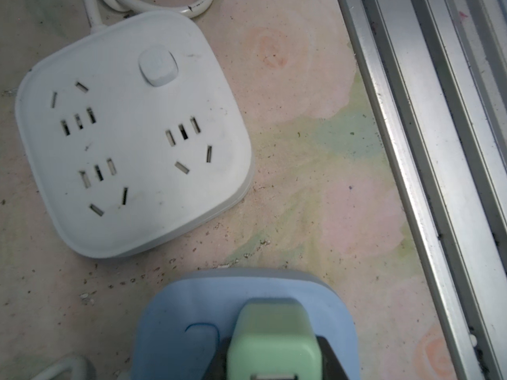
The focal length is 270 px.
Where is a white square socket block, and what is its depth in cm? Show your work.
Position in the image: (132, 132)
Endpoints: (34, 178), (232, 93)
Size in pixels = sqrt((232 - 34)^2 + (178 - 93)^2) = 215 px
True size: about 9.8 cm
Depth = focal length * true size / size in pixels = 270 * 9.8 / 215 = 12.3 cm
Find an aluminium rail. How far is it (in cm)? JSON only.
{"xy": [417, 164], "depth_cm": 15.6}
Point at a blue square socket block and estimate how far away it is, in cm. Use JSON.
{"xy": [173, 330], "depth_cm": 10.7}
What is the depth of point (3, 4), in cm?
16.5
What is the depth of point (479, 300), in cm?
14.7
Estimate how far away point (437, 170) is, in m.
0.15
